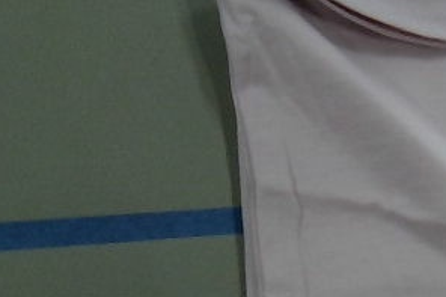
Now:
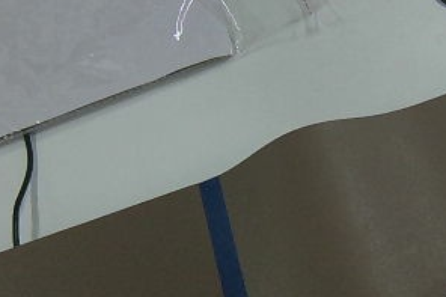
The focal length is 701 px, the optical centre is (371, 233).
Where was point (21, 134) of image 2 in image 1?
out of view
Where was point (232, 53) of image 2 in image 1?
out of view
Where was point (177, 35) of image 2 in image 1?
out of view
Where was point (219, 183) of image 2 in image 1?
out of view
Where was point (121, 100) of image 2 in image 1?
out of view
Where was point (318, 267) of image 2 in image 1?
out of view
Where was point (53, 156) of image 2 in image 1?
out of view
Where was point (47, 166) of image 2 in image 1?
out of view
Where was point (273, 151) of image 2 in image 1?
out of view
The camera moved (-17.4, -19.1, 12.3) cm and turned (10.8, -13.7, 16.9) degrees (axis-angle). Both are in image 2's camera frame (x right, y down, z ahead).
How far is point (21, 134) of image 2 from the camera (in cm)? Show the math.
Match in image 1: out of view, so can't triangulate
Depth ~ 51.4 cm
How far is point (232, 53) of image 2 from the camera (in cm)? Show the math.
Match in image 1: out of view, so can't triangulate
Depth ~ 52.4 cm
